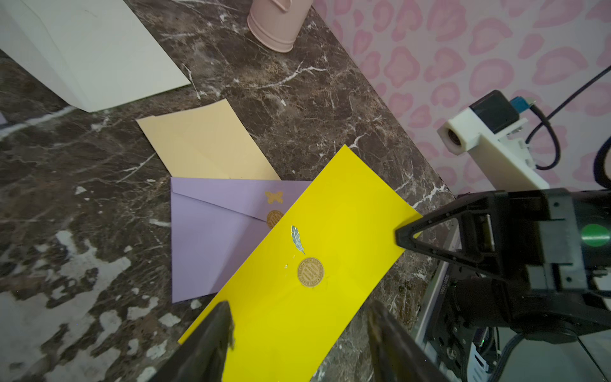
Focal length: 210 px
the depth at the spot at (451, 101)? Roughly 20.1 inches
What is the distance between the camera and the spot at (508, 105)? Roughly 7.1 inches
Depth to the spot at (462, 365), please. Roughly 11.6 inches
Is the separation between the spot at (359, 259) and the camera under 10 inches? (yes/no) Yes
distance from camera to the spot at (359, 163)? Roughly 8.6 inches
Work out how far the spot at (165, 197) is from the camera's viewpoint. Roughly 8.3 inches
